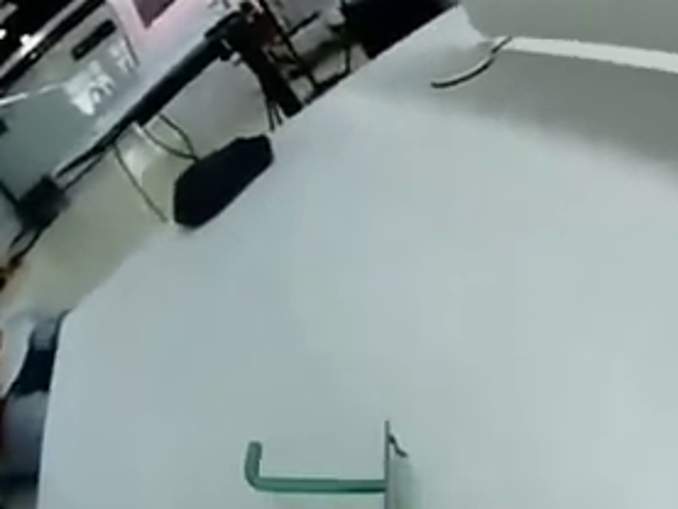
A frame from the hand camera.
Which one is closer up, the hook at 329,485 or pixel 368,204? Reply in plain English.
The nearer one is the hook at 329,485.
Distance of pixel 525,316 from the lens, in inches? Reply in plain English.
6.3 inches.
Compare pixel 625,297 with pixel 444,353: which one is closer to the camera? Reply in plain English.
That would be pixel 625,297.
